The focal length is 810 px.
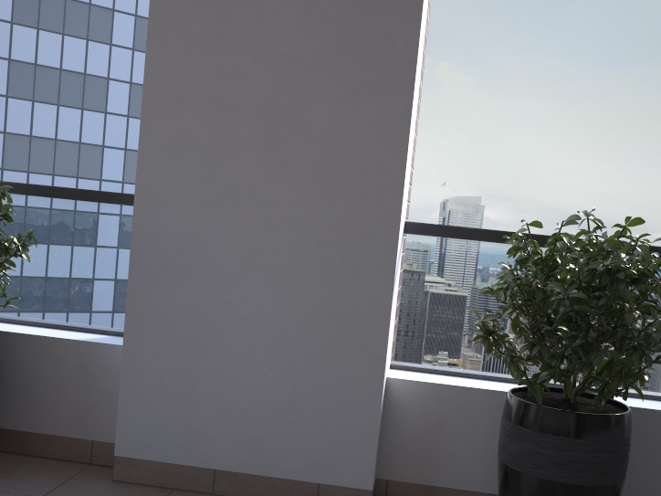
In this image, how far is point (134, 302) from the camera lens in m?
3.07

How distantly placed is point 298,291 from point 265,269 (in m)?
0.15

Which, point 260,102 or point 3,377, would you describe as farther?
point 3,377

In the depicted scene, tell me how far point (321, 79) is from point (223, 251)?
73 centimetres

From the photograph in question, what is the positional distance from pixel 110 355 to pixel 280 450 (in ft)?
2.63

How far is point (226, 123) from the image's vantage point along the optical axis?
3001mm

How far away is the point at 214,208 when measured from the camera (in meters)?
3.02

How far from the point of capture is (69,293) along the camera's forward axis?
3.47 meters

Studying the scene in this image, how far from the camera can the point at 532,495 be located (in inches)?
103

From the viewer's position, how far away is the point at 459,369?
10.7 feet

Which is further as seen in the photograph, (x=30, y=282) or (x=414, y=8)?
(x=30, y=282)

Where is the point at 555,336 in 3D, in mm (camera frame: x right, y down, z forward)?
(708, 279, 2523)

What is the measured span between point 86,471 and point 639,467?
2.13 meters

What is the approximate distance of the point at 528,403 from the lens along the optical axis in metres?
2.64

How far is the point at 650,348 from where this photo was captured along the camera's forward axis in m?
2.43

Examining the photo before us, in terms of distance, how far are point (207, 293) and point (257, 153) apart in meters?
0.55

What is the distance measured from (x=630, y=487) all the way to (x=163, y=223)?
2008 millimetres

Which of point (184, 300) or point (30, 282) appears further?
point (30, 282)

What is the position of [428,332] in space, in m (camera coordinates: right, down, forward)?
(0.40, 0.34, 3.26)

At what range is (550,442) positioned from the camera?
257 centimetres

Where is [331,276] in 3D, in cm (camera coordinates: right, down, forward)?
(1, 10, 296)
